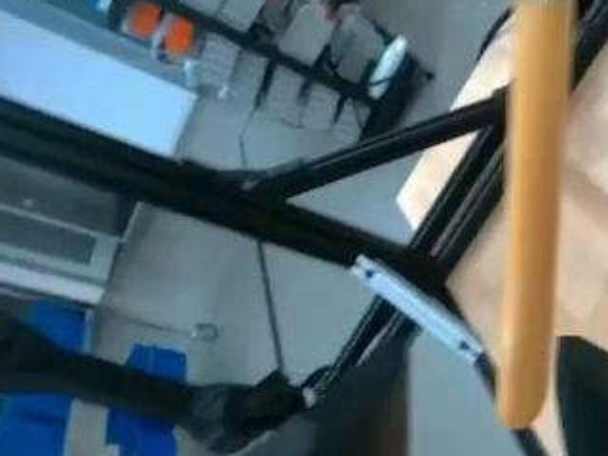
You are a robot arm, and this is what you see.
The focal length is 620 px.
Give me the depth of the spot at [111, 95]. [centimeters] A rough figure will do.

About 526 centimeters.

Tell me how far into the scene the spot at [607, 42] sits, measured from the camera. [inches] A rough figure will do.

It's about 21 inches away.

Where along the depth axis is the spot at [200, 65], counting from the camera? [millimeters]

2720 millimeters or so.

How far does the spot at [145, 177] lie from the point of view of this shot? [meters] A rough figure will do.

I'd estimate 0.56 meters.

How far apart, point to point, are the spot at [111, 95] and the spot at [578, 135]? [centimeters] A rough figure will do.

About 512 centimeters apart.

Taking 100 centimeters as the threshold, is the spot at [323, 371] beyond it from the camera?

No

